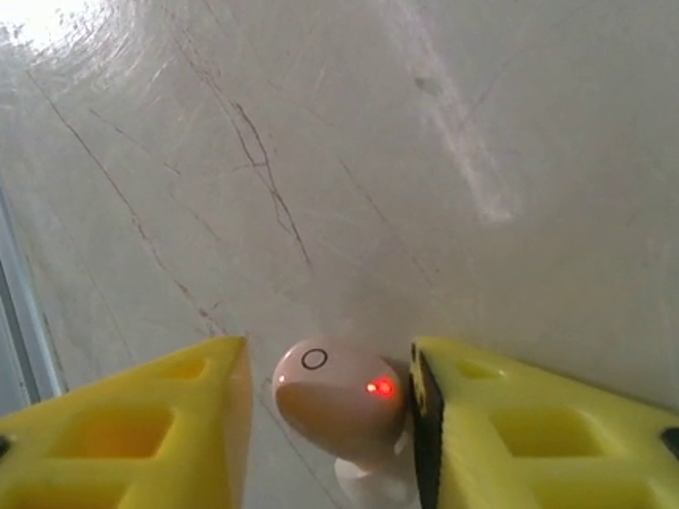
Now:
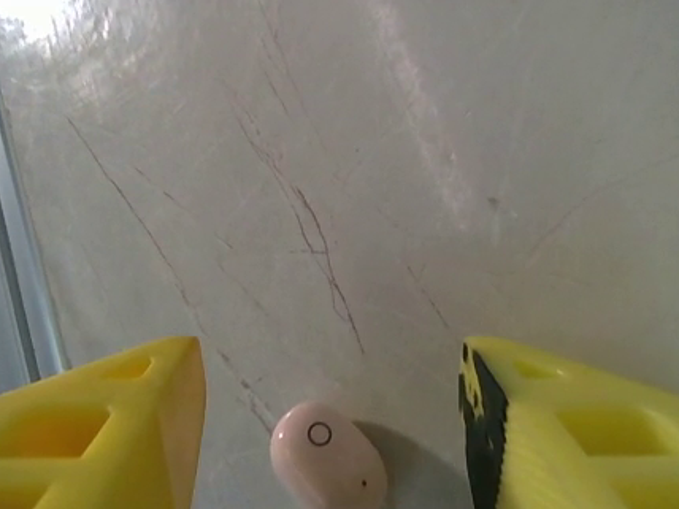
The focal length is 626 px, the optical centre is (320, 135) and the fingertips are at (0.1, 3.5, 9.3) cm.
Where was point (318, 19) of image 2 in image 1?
out of view
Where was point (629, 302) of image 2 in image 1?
[558, 167]
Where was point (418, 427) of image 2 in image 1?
[363, 332]
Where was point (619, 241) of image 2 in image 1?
[544, 103]
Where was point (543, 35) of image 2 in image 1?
out of view
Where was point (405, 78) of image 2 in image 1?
out of view
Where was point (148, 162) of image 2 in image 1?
[100, 101]
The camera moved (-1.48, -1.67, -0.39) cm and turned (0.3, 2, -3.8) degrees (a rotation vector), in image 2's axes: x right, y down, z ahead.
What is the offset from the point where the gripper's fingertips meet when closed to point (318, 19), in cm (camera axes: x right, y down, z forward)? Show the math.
In image 1: out of view, so can't triangulate
Estimated depth ≈ 11.4 cm
Right of the camera = (x - centre x) * depth / focal length = (318 - 320) * 11.4 / 626 = 0.0 cm
Down from the camera = (y - centre y) * depth / focal length = (19 - 135) * 11.4 / 626 = -2.1 cm
From the fingertips = (right, down, depth) - fingertips = (0.0, -2.1, 11.4) - (0.1, 3.5, 9.3) = (-0.1, -5.6, 2.1) cm
Is that point where the fingertips would close? no
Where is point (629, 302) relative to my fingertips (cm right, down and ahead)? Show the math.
In image 1: (558, 167)
Lens distortion: small
With the camera's turn undone = (558, 167) rotated by (-0.3, -2, 3.8) degrees = (531, 185)
Shift in y = 185 - 302 = -117 px
Pixels from centre = 185 - 135 = 50 px
Depth = (focal length * move down - pixels from centre * move ahead) / shift = (626 * (-1.67) - 50 * (-0.39)) / (-117) = (-1045.42 - (-19.5)) / (-117) = -1025.92 / (-117) = 8.8 cm
Right of the camera = (x - centre x) * depth / focal length = (629 - 320) * 8.8 / 626 = 4.3 cm
Down from the camera = (y - centre y) * depth / focal length = (302 - 135) * 8.8 / 626 = 2.3 cm
From the fingertips = (right, down, depth) - fingertips = (4.3, 2.3, 8.8) - (0.1, 3.5, 9.3) = (4.2, -1.2, -0.5) cm
Is that point where the fingertips would close? maybe
